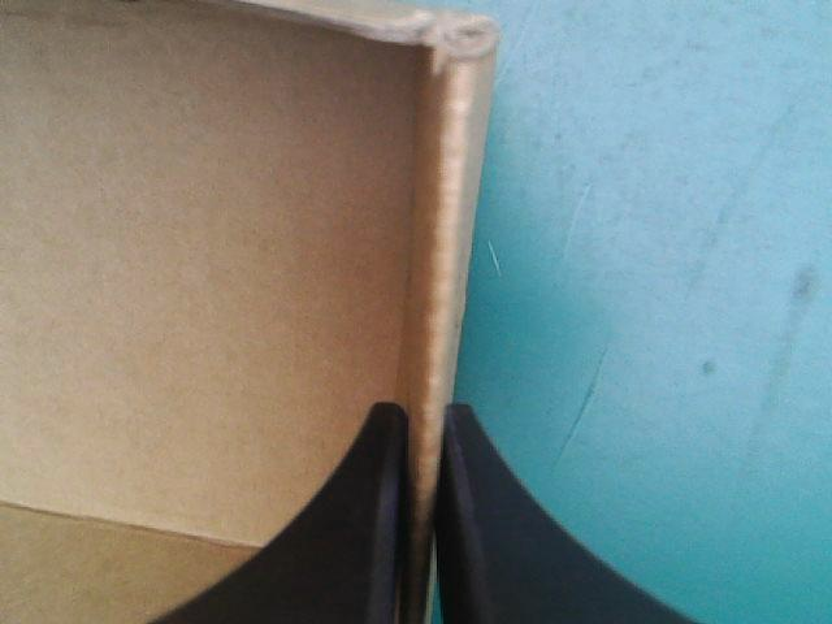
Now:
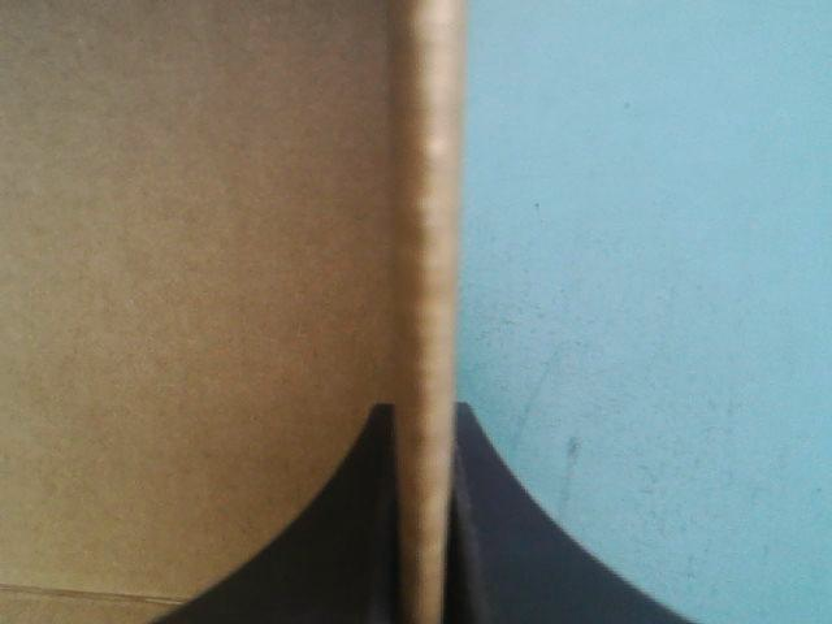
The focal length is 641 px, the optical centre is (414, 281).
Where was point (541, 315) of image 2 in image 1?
[771, 27]
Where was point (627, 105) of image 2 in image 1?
out of view
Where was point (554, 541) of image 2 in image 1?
on the gripper
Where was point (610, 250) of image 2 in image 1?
out of view
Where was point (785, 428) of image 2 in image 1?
out of view
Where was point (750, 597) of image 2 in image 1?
out of view
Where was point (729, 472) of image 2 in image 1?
out of view
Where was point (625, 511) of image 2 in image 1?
out of view
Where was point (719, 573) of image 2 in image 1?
out of view
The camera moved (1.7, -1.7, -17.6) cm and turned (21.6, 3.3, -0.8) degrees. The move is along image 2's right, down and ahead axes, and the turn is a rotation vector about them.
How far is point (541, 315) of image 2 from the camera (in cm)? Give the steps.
Same point in image 1: (771, 27)
Lens distortion: small
Without the rotation = (771, 27) rotated by (-21.6, -3.3, 0.8) degrees = (703, 288)
Parallax in x = 703 - 541 = 162 px
Pixels from centre = 703 - 414 = 289 px
Depth = (focal length · move right - pixels from centre · move ahead) / parallax = (641 · 1.7 - 289 · (-17.6)) / 162 = (1089.7 - (-5086.4)) / 162 = 6176.1 / 162 = 38.1 cm
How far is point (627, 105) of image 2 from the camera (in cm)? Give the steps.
Same point in image 1: out of view, so can't triangulate
Depth by eye ≈ 41.6 cm
